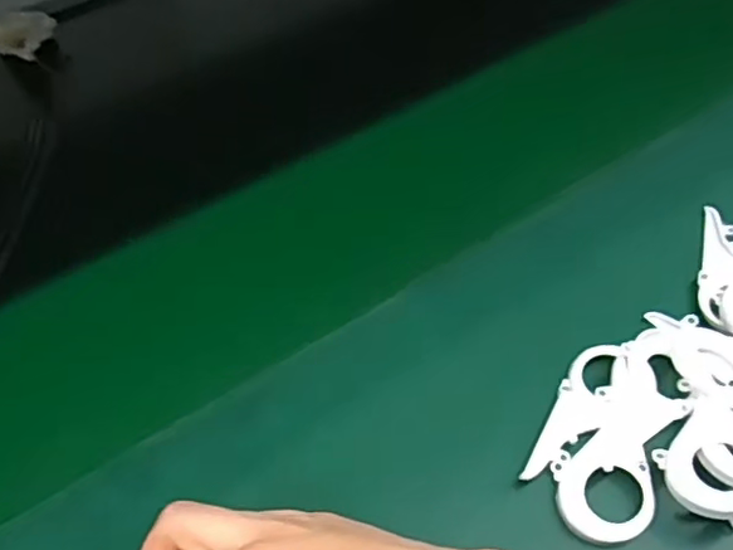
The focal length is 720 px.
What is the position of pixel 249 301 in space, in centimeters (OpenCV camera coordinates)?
(-7.9, 2.1, 51.3)

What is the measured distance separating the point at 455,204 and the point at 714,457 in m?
0.243

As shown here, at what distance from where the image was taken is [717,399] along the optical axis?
13.48 inches

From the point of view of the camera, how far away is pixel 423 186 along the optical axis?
19.70 inches

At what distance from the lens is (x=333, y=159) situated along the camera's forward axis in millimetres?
509

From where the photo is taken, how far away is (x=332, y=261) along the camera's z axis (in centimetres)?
51.4

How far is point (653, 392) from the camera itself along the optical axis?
35.5cm

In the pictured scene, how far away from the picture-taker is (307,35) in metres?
1.294

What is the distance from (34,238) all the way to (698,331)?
3.824ft

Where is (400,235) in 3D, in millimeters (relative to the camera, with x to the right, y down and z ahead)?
(26, -25, 507)

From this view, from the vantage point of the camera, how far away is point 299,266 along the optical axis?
1.689 feet

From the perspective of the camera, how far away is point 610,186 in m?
0.461

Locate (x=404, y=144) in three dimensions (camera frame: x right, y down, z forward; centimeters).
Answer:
(2.9, -8.8, 51.4)

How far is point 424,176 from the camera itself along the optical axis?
50.0cm
